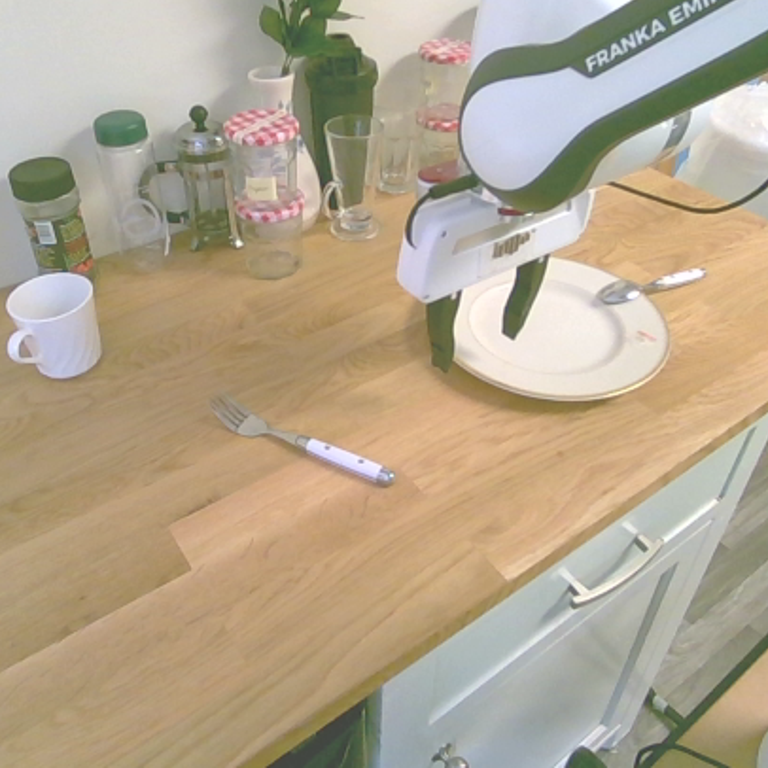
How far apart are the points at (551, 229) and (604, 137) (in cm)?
26.1
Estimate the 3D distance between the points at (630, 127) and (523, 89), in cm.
6.4
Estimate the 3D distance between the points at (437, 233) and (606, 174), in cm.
15.2
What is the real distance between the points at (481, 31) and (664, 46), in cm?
19.5
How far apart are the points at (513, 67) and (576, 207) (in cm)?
26.3
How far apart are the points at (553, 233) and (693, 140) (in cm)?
17.7
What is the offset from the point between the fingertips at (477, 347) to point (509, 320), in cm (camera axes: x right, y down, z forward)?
3.3, -2.5, 1.0
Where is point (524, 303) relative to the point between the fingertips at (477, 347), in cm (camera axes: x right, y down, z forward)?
4.2, -4.2, -1.3
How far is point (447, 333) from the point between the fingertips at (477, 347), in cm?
7.1
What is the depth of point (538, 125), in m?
0.413
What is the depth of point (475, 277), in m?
0.625
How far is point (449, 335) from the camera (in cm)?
65.9
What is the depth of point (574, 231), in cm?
67.3
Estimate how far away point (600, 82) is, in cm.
38.5
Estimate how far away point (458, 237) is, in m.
0.589
